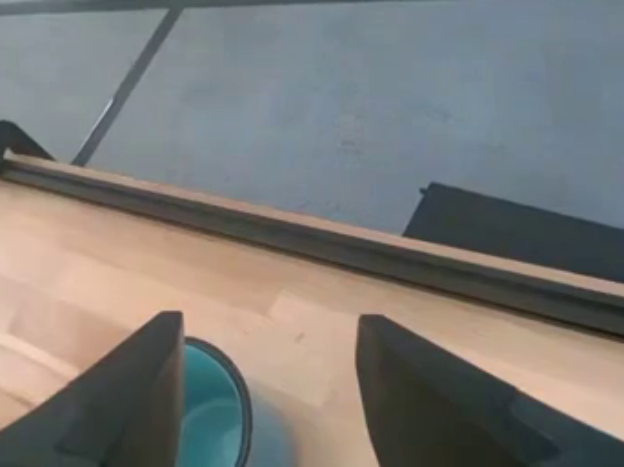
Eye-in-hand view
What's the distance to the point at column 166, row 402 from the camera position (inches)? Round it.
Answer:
roughly 3 inches
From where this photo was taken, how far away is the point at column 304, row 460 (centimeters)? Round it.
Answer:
roughly 38 centimeters
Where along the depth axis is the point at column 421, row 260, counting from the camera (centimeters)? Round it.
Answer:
roughly 42 centimeters
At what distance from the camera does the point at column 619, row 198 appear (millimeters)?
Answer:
roughly 1317 millimeters
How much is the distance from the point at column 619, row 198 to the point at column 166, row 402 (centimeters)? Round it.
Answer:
roughly 140 centimeters
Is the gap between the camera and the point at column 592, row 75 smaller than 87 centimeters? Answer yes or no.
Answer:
no
